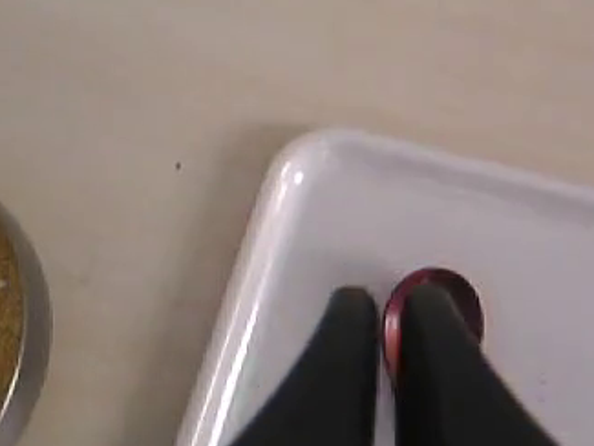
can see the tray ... Yep
